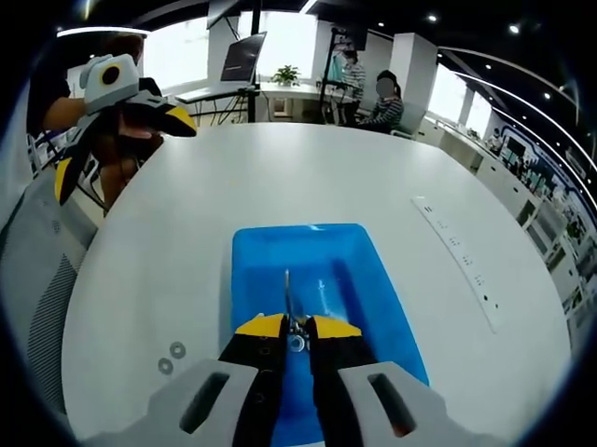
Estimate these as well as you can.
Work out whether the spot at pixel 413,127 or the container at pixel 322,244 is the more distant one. The spot at pixel 413,127.
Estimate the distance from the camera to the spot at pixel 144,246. Roughly 196 millimeters.
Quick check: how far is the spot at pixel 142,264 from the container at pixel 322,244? Roughly 214 millimeters.
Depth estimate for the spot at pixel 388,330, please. Roughly 131 millimeters.
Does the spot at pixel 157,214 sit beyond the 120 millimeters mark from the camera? Yep.
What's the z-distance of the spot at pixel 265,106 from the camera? Roughly 2304 millimeters.
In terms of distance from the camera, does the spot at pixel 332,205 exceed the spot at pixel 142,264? Yep.
